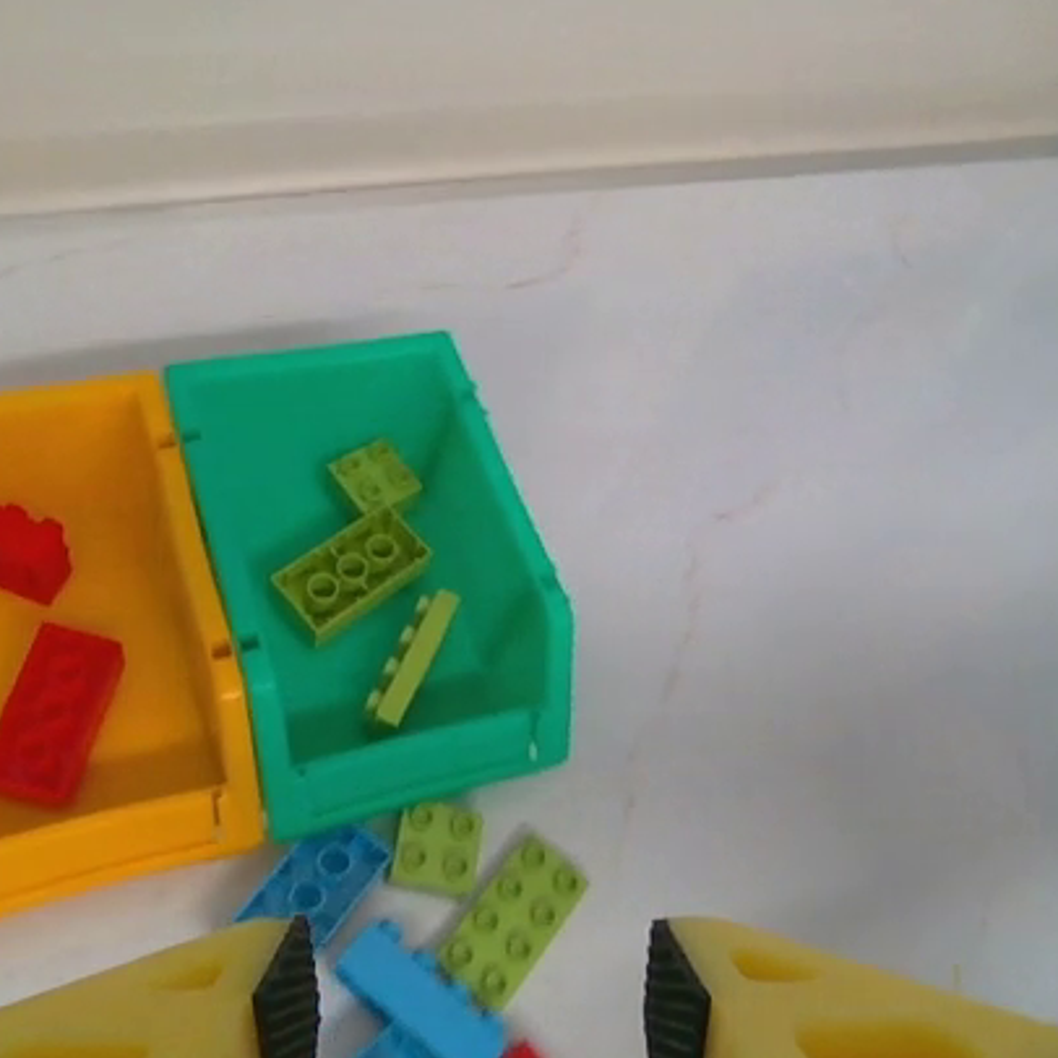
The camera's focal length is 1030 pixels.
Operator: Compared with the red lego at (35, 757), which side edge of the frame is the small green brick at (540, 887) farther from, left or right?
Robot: left
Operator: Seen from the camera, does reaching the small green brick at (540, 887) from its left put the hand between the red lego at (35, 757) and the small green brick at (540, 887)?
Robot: yes
